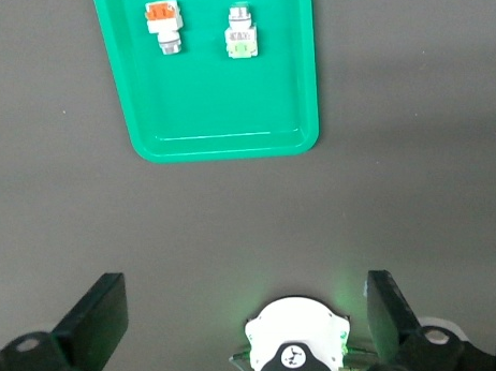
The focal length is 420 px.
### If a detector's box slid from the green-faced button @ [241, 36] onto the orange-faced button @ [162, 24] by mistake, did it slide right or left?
left

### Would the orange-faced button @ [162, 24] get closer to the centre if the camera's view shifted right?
no

